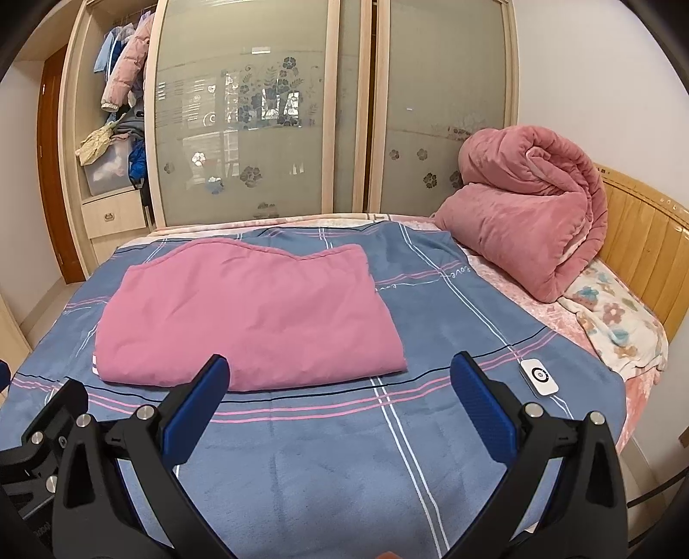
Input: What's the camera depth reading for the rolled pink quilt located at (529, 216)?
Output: The z-distance from the camera to the rolled pink quilt located at (529, 216) is 61.7 centimetres.
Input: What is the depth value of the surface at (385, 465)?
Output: The z-distance from the camera to the surface at (385, 465) is 27.6 centimetres.
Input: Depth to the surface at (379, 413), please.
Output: In this image, the depth of the surface at (379, 413) is roughly 35.0 centimetres.
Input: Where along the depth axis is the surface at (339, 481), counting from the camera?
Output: The picture puts the surface at (339, 481) at a depth of 25.6 centimetres.
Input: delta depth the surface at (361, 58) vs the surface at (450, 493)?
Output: The surface at (361, 58) is farther from the camera than the surface at (450, 493) by 59.8 centimetres.
